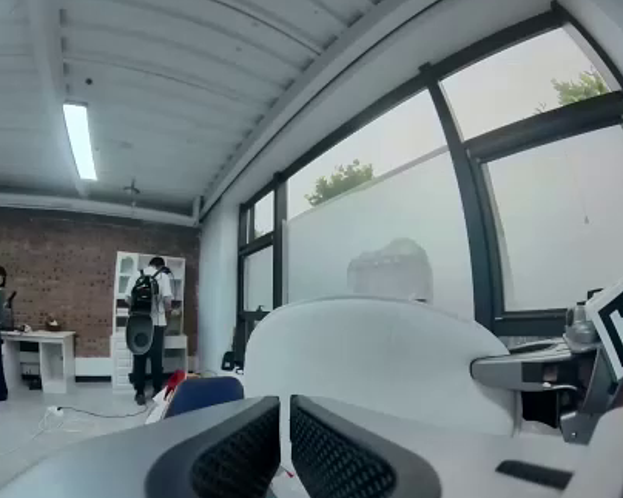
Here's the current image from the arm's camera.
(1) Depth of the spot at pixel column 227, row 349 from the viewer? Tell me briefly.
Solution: 9.1 feet, roughly.
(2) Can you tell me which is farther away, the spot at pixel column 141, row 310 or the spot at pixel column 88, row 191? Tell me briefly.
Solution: The spot at pixel column 88, row 191 lies farther out.
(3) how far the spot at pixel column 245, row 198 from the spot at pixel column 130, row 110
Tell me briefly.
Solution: 6.1 feet
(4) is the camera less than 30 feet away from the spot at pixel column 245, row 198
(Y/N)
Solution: Y
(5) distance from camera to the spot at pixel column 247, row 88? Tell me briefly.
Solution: I'd say 6.2 feet.
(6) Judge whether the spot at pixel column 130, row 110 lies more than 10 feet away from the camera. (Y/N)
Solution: N
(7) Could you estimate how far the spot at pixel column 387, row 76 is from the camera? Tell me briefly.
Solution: Close to 5.0 feet.
